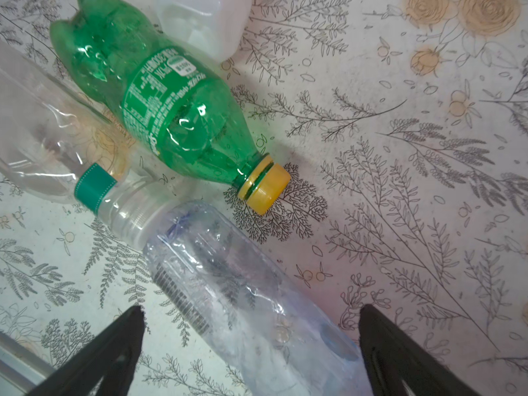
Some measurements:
[INFO] jaw tip to the green bottle at (175,105) distance: 10.1 cm
[INFO] jaw tip to the yellow cap at (276,179) distance: 6.6 cm
